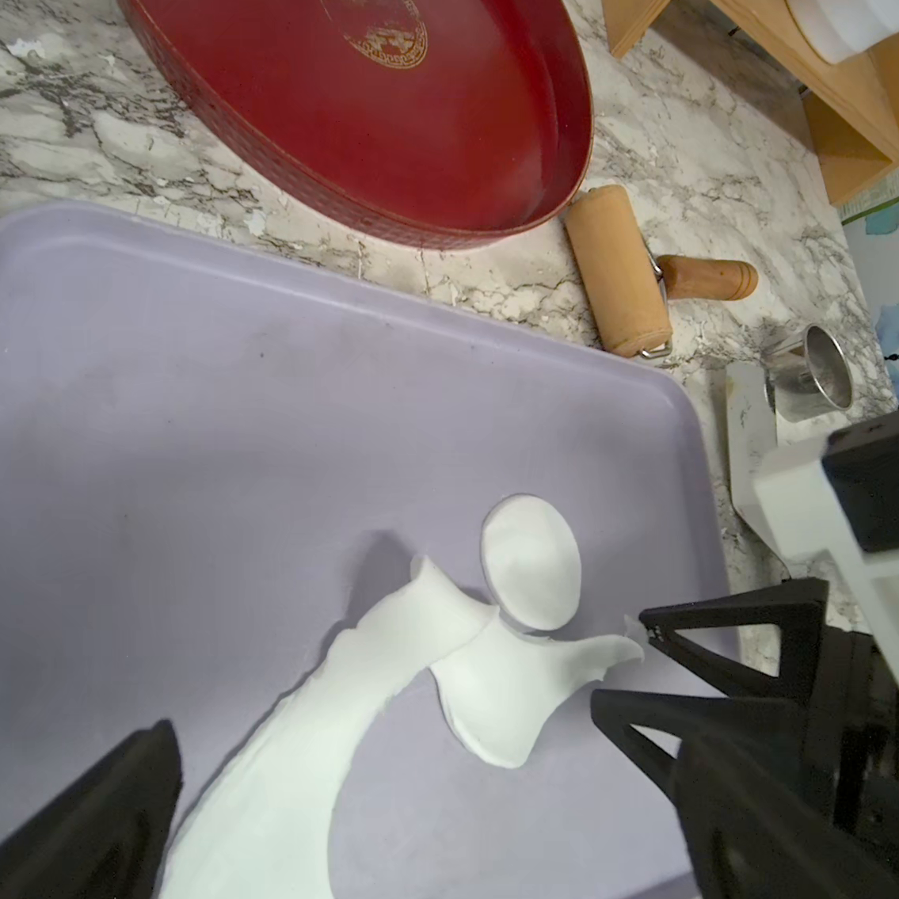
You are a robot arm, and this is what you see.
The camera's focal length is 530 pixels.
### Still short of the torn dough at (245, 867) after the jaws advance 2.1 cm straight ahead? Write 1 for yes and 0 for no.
1

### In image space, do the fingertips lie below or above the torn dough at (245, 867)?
Above.

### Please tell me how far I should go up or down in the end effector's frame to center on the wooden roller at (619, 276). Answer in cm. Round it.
Up 3 cm.

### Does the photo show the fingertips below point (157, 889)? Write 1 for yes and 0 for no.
0.

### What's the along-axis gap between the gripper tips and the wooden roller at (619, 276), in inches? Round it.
Approx. 11 in.

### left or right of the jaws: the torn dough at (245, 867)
Left.

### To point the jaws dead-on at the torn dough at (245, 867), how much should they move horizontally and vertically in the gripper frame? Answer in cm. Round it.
Left 6 cm / down 11 cm.

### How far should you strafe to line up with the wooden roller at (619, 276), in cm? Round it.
Right 12 cm.

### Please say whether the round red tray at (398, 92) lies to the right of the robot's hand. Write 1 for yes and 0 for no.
0

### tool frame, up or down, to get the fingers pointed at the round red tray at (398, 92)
Up.

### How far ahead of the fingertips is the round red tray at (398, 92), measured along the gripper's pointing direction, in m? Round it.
Approx. 0.30 m.

